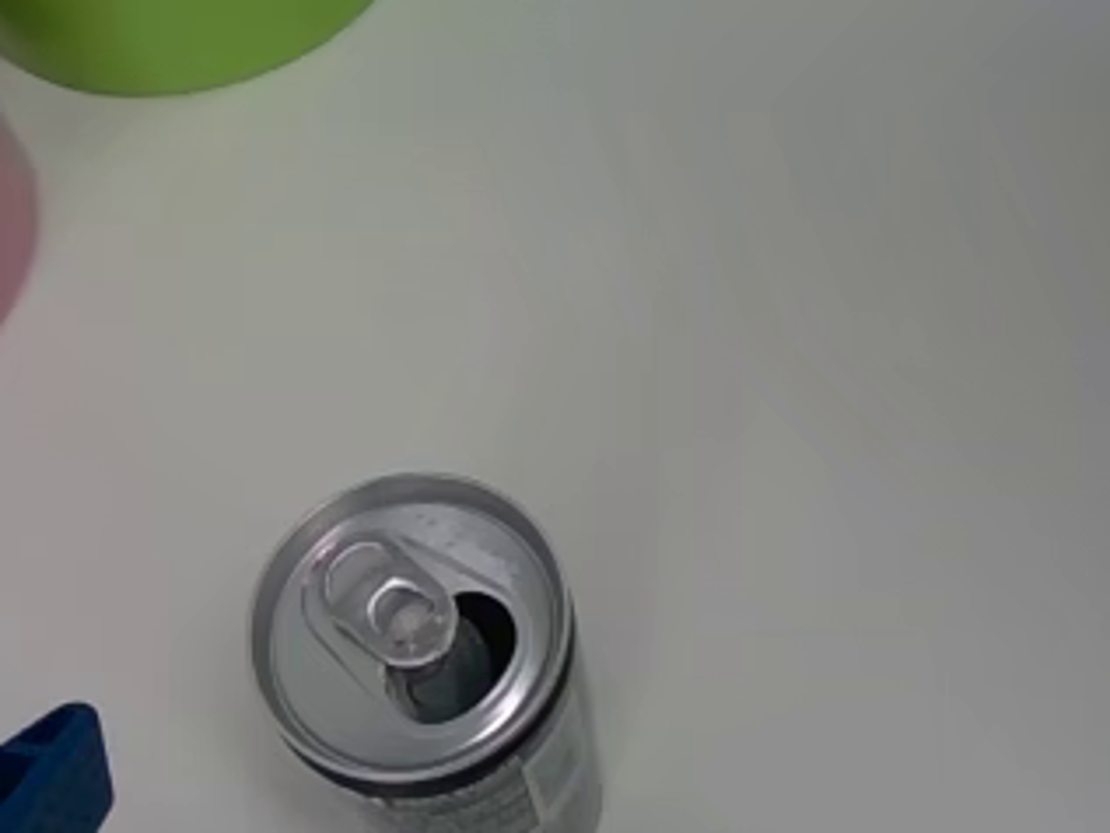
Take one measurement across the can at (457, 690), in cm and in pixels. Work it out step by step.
Physical size ≈ 4.6 cm
Edges: (293, 745), (576, 651)
Size in the image = √((576 − 293)² + (745 − 651)²) = 298 px
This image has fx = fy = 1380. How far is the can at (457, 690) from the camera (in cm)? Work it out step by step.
Distance from the camera = focal length × physical size / size in the image = 1380 × 4.6 / 298 = 21.3 cm
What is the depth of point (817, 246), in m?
0.385
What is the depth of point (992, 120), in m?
0.407
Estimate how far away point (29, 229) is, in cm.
39.4
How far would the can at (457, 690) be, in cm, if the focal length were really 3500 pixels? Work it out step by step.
Distance from the camera = focal length × physical size / size in the image = 3500 × 4.6 / 298 = 54.0 cm
